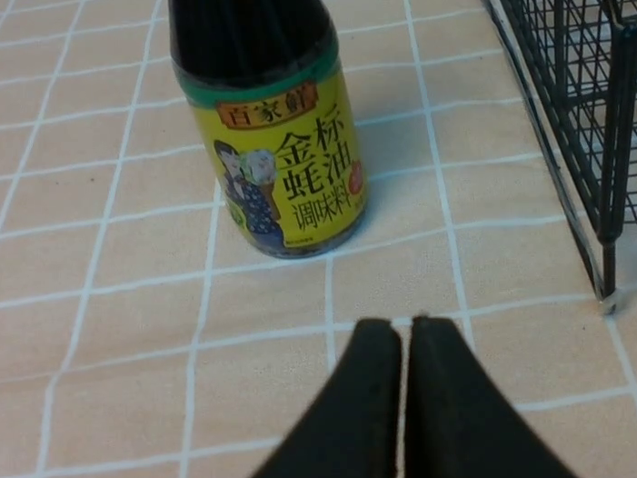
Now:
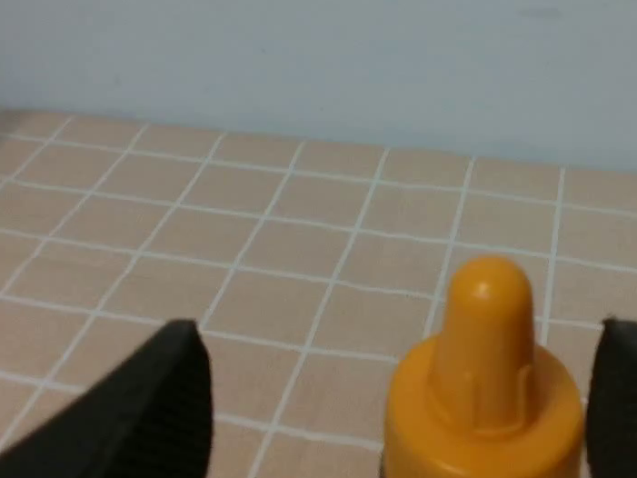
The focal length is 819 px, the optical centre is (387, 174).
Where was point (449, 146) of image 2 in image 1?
out of view
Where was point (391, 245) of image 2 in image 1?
hidden
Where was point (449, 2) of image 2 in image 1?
out of view
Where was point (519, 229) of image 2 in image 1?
out of view
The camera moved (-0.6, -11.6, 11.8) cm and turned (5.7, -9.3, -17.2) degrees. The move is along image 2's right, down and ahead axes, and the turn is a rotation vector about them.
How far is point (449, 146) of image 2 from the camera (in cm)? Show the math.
In image 1: out of view, so can't triangulate
Depth: about 47.0 cm
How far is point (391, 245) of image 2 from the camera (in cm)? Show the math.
In image 1: hidden, so can't triangulate
Depth: about 40.1 cm
